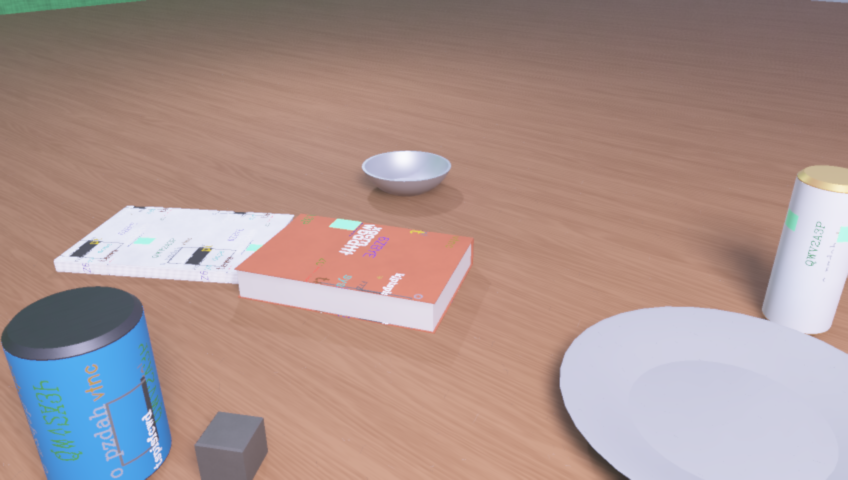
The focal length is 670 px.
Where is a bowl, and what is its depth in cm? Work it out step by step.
Location: (406, 170)
Opposite edges: (366, 174), (446, 174)
Size in pixels = 446 - 366 = 80 px
True size ≈ 10.2 cm
Depth = focal length * true size / size in pixels = 670 * 10.2 / 80 = 85.4 cm
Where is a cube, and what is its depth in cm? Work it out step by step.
Location: (231, 447)
Opposite edges: (194, 445), (266, 445)
Size in pixels = 266 - 194 = 72 px
True size ≈ 4.5 cm
Depth = focal length * true size / size in pixels = 670 * 4.5 / 72 = 41.9 cm
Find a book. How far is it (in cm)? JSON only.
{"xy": [172, 243], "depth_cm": 68.6}
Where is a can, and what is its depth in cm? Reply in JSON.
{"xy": [811, 253], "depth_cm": 52.4}
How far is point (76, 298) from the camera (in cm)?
39.9
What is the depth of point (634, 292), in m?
0.620
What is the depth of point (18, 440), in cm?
44.7
